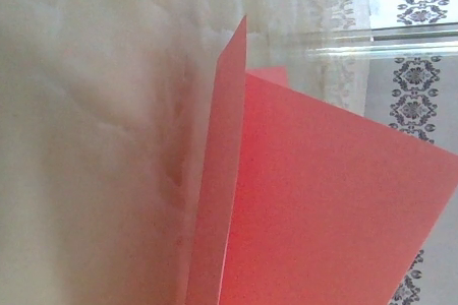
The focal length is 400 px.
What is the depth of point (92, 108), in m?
0.086
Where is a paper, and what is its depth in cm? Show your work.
Pixel: (324, 222)
Edge pixels: (204, 164), (399, 280)
Apparent size = √((399 − 204)² + (280 − 164)²) = 227 px
Actual size ≈ 6.8 cm
Depth = focal length × actual size / apparent size = 400 × 6.8 / 227 = 12.0 cm
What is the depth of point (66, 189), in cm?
8.1
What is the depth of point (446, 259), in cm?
61.1
